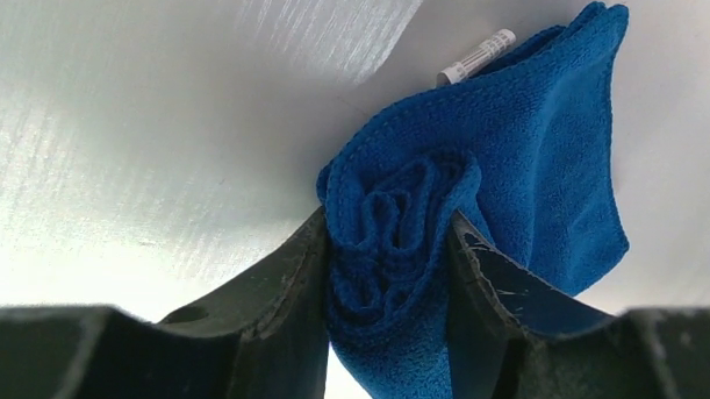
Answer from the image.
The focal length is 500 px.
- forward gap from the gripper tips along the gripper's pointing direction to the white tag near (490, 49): 3.9 centimetres
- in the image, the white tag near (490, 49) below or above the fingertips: above
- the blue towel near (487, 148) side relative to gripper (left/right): right
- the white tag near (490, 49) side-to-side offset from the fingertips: right by 3.1 centimetres
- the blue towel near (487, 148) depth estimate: 14.9 centimetres
